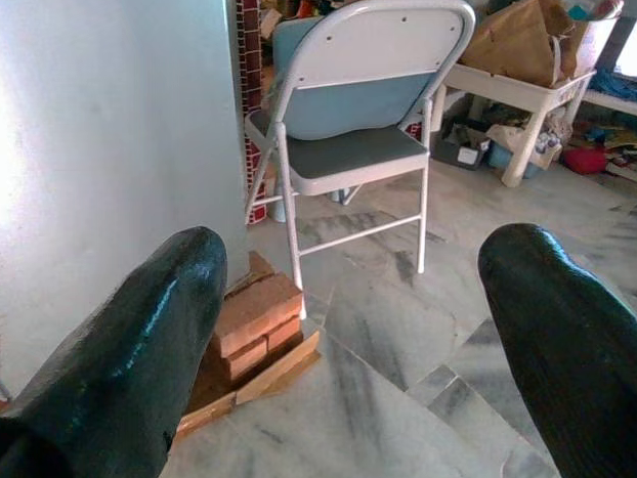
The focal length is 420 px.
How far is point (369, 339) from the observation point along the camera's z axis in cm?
101.0

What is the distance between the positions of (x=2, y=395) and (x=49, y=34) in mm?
558

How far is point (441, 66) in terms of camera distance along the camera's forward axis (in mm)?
918

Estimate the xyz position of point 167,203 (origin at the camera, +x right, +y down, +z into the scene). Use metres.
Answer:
(-0.231, -0.055, 0.634)

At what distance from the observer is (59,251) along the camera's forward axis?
53.7 centimetres

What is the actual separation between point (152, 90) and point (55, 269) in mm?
268

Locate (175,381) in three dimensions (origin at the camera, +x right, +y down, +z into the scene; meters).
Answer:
(-0.025, 0.025, 0.073)

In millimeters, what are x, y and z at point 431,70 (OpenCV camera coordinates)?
(253, -377, 915)

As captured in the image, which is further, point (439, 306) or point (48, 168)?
point (439, 306)

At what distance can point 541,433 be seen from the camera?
79 mm

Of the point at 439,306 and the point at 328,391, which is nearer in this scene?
the point at 328,391

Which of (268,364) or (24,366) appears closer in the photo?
(24,366)

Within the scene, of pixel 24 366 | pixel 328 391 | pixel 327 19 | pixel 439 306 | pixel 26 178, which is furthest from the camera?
pixel 439 306

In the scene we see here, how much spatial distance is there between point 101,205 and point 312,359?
1.903 feet

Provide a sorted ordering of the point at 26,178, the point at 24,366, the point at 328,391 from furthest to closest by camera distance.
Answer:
1. the point at 328,391
2. the point at 24,366
3. the point at 26,178

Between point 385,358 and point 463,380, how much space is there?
0.178m

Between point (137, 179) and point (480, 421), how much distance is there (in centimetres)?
80.5

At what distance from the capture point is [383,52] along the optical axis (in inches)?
31.08

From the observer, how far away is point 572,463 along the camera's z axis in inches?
2.74

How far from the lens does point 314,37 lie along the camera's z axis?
27.25 inches

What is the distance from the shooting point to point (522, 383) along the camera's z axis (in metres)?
0.084

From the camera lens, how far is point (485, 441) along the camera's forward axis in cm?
83.6
